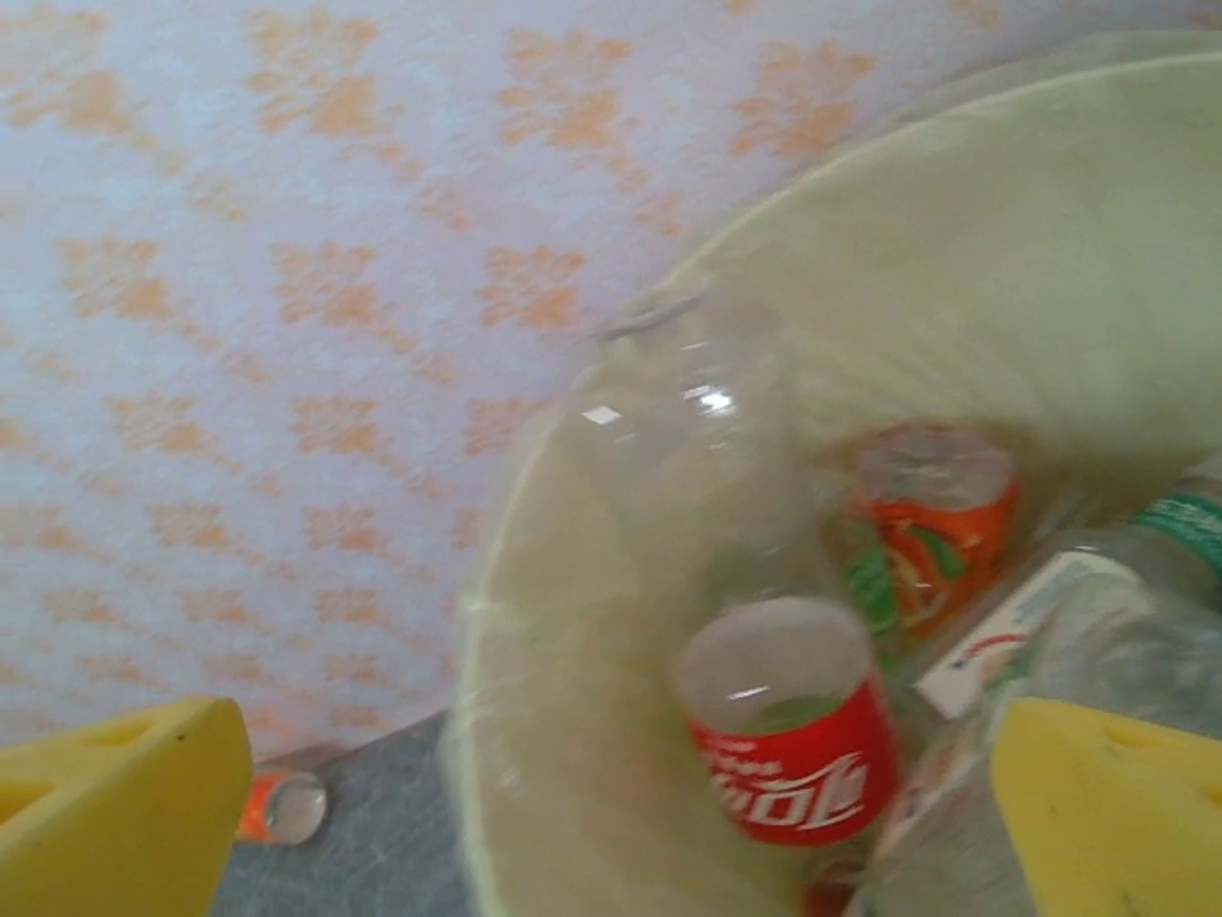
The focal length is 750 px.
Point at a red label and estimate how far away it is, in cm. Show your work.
Position in the image: (812, 784)
Endpoints: (719, 795), (896, 748)
Span in pixels = sqrt((896 - 719)**2 + (795 - 748)**2) = 183 px
Real span ~ 5.5 cm
Depth = focal length * real span / span in pixels = 750 * 5.5 / 183 = 22.5 cm
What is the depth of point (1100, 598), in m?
0.232
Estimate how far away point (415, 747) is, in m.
0.659
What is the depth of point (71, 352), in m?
0.364
